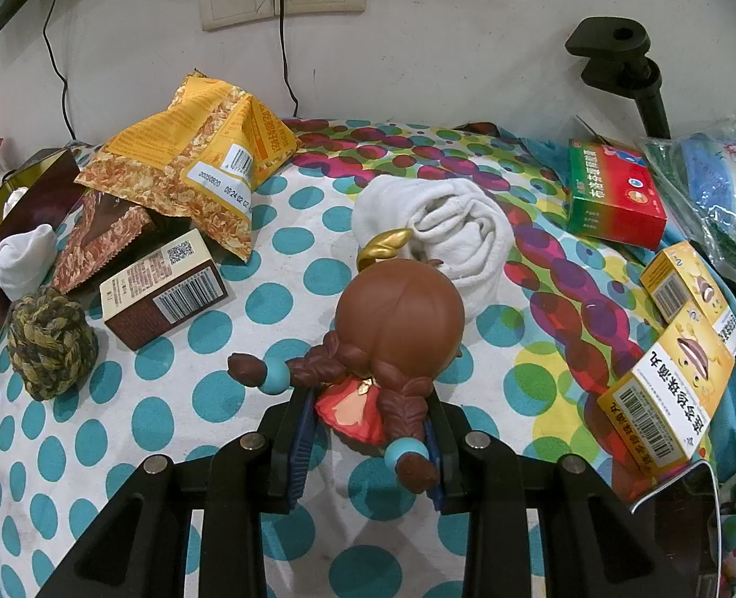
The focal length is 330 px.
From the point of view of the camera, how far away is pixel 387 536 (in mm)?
92

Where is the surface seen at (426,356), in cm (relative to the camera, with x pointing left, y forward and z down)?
(-1.6, 9.0, 1.6)

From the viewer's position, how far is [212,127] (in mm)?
166

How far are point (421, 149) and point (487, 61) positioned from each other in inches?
4.64

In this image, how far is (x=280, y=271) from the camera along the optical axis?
168 mm

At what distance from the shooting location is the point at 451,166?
0.239 meters

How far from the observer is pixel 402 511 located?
3.87 inches

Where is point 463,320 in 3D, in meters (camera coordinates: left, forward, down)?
(-0.028, 0.095, 0.007)

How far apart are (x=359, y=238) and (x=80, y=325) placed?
0.150 meters

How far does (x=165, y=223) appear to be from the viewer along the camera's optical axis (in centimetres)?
15.6

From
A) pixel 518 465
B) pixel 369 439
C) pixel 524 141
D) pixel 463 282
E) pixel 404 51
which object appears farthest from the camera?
pixel 524 141

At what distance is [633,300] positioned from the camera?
0.157 meters

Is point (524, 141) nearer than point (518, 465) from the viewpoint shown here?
No

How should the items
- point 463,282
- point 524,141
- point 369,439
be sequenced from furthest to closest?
1. point 524,141
2. point 463,282
3. point 369,439

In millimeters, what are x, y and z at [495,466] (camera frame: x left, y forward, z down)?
(-30, 66, 40)

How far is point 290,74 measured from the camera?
0.879 ft

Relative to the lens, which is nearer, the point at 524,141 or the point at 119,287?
the point at 119,287

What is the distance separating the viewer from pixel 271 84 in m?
0.278

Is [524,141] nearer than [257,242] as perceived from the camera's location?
No

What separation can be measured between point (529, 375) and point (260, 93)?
351mm

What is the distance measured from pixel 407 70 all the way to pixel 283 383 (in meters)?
0.296

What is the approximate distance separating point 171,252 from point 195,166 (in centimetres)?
5.4

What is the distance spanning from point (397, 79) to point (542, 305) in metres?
0.248
